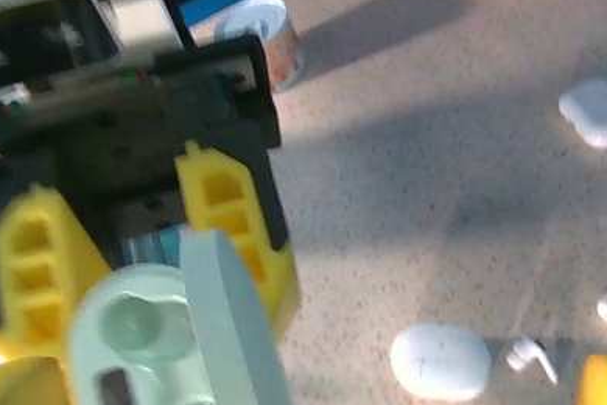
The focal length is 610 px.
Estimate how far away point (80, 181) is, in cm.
19.3
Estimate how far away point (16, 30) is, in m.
0.131
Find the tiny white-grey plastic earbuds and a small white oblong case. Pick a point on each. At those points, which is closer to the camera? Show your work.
Tiny white-grey plastic earbuds: pixel (531, 359), depth ≈ 36.1 cm
Small white oblong case: pixel (601, 112), depth ≈ 44.1 cm
Compare the depths: 36.1 < 44.1
Closer to the camera: tiny white-grey plastic earbuds
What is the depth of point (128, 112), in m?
0.183
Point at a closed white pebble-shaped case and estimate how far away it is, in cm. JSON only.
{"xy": [441, 360], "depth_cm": 35.8}
